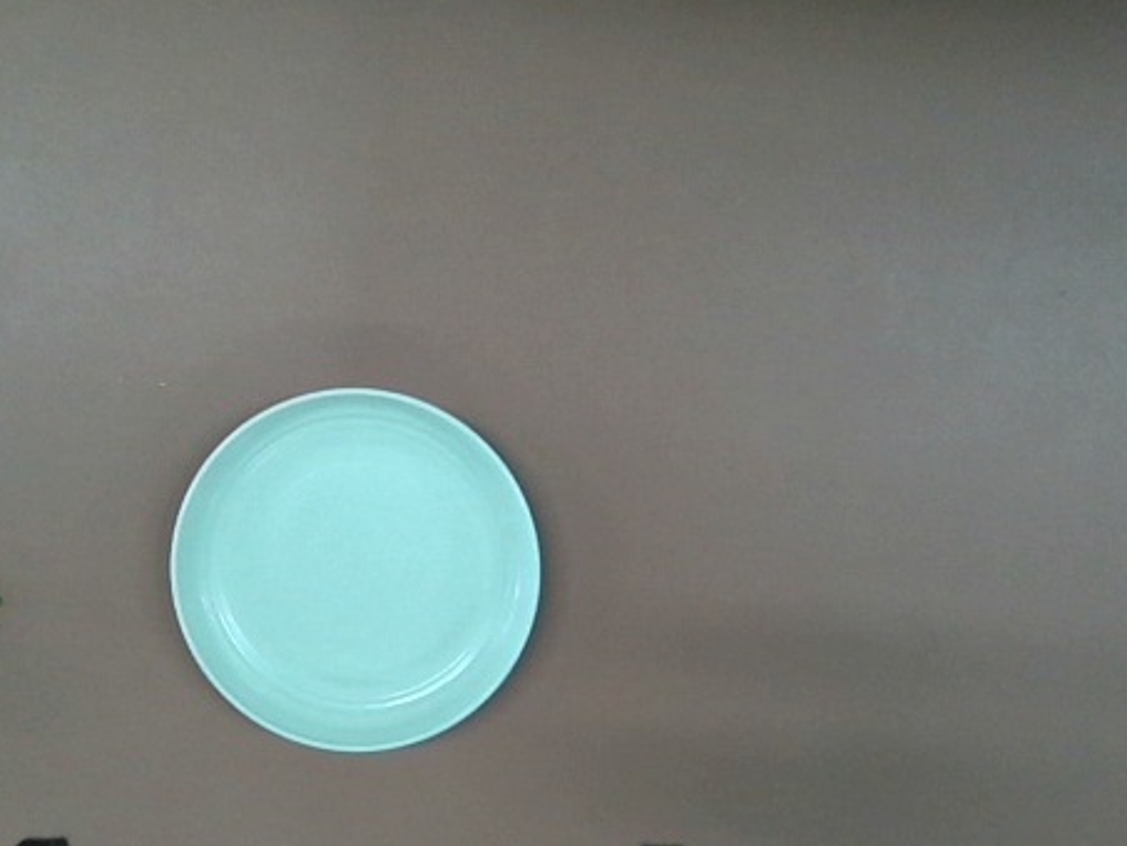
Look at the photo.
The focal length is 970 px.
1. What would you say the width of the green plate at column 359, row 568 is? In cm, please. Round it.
20
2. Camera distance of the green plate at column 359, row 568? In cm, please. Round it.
54
